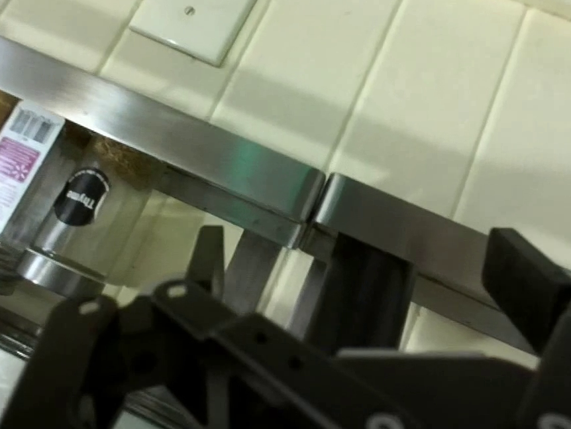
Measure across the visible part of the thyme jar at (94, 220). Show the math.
Real size ≈ 4.1 cm
Edge pixels: (54, 200), (128, 238)
Size in the image = √((128 - 54)² + (238 - 200)²) = 83 px
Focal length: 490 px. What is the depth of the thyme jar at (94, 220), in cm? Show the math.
Depth = focal length · real size / size in the image = 490 · 4.1 / 83 = 24.2 cm
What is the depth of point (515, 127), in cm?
31.2
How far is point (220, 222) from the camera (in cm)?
29.7
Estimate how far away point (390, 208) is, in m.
0.211
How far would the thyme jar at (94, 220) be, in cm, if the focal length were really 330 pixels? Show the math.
Depth = focal length · real size / size in the image = 330 · 4.1 / 83 = 16.3 cm
